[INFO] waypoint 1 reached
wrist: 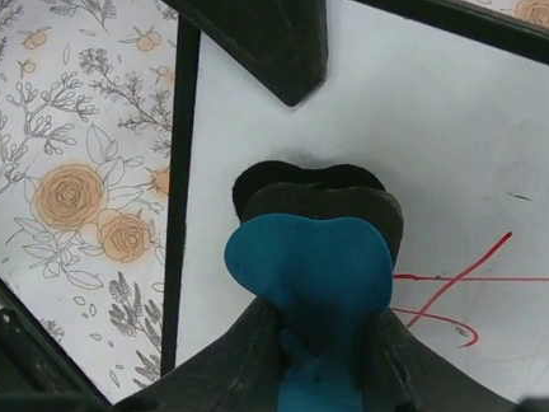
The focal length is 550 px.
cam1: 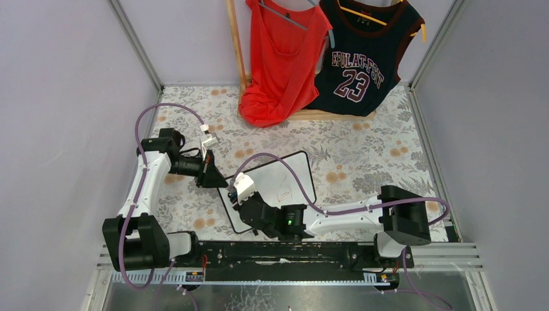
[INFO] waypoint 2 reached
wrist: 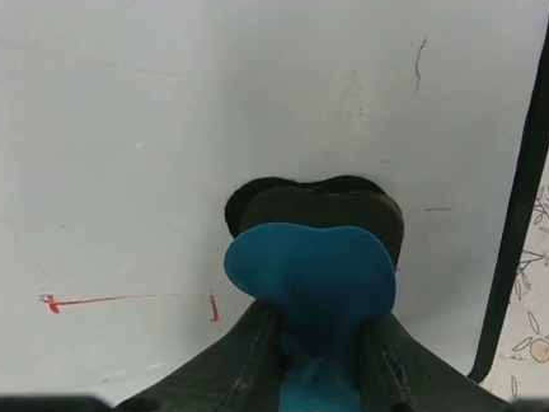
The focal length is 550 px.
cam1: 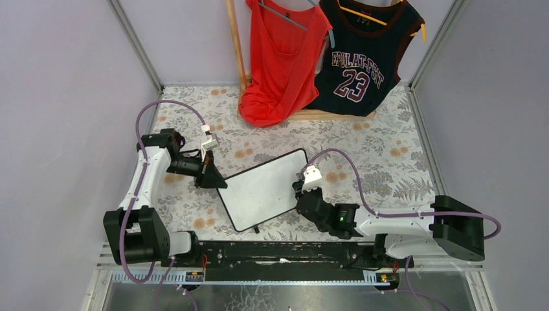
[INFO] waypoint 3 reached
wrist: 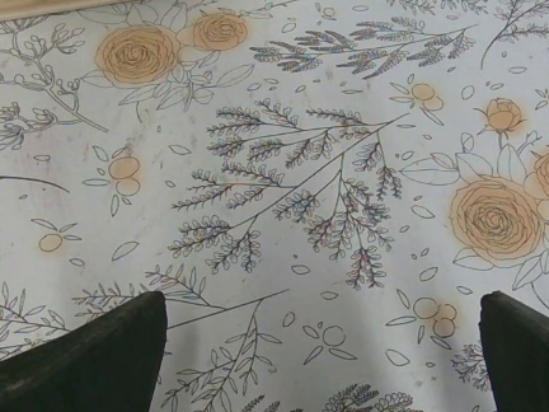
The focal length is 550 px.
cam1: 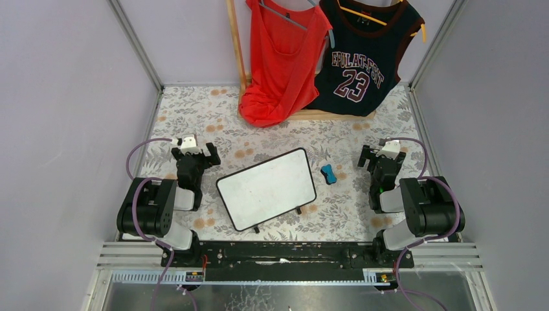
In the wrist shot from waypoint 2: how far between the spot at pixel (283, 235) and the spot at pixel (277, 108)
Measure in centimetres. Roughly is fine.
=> 3
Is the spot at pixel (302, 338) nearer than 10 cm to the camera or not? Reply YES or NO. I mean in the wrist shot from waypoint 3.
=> NO
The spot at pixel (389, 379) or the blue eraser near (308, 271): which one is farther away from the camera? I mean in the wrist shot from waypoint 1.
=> blue eraser near (308, 271)
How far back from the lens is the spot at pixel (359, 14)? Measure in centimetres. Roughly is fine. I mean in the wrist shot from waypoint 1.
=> 12
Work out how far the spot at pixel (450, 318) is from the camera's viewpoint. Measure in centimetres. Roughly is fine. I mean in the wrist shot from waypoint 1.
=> 15
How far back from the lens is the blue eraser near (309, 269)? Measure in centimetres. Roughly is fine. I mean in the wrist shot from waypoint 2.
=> 12
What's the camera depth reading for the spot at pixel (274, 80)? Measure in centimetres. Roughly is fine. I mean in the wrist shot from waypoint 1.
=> 13
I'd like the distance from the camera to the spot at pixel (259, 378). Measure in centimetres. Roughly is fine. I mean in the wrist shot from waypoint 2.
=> 9
